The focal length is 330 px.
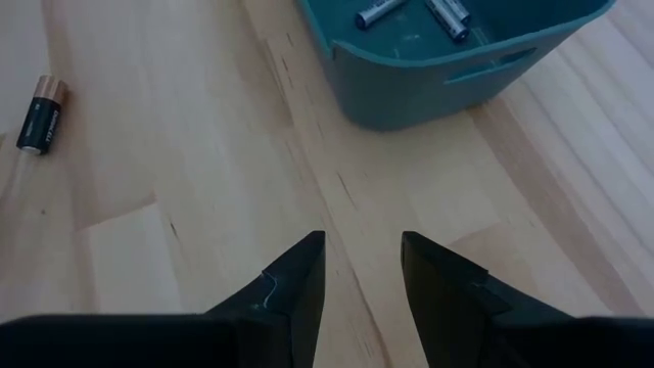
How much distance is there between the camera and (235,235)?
0.187m

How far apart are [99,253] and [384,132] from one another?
179mm

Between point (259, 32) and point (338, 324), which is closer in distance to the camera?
point (338, 324)

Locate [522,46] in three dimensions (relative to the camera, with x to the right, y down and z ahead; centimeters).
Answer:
(8.6, -6.2, 14.7)

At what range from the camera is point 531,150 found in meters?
0.211

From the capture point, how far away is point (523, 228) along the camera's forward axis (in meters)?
0.193

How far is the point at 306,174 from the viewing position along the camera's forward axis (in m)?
0.201

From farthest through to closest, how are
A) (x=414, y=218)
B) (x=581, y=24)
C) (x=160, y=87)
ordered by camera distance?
(x=160, y=87) > (x=414, y=218) > (x=581, y=24)

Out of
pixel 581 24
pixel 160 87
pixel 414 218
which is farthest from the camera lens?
pixel 160 87

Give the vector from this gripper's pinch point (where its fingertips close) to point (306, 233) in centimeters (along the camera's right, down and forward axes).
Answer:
(-2.4, 0.9, 8.0)

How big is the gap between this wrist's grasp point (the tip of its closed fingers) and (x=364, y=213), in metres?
0.085

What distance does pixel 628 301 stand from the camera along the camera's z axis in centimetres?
18.1

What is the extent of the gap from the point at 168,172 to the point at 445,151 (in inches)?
6.70

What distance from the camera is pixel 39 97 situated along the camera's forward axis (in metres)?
0.201

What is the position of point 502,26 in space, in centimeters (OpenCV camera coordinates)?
(11.5, -10.7, 22.1)

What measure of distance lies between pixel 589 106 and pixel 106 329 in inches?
11.16

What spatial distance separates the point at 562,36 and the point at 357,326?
171mm

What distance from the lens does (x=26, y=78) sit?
0.219 metres

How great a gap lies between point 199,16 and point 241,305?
9.61 inches

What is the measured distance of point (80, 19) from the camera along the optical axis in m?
0.237

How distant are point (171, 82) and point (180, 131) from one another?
0.127ft

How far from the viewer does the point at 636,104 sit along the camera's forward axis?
8.88 inches

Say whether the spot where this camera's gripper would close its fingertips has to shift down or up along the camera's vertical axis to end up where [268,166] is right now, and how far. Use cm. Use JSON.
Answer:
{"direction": "up", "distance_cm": 3.0}

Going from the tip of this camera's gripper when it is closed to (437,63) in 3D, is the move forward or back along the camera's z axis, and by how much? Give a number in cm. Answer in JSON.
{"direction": "forward", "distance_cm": 2.6}

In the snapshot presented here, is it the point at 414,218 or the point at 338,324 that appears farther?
the point at 414,218

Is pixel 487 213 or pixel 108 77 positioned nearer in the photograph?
pixel 487 213

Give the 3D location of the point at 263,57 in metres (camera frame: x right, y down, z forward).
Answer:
(-0.046, -0.088, 0.230)
